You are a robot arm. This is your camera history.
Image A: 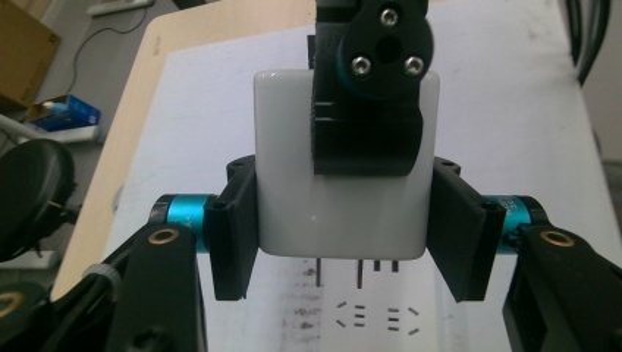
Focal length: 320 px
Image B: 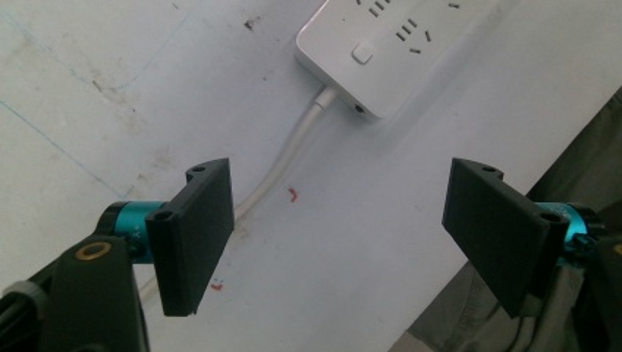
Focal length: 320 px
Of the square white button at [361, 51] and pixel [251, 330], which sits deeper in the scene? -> pixel [251, 330]
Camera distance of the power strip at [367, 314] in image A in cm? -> 24.2
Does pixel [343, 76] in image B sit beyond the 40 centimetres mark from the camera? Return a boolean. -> False
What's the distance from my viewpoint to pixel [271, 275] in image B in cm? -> 25.6
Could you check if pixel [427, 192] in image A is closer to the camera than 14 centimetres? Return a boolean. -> True
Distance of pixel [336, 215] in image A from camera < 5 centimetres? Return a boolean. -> False
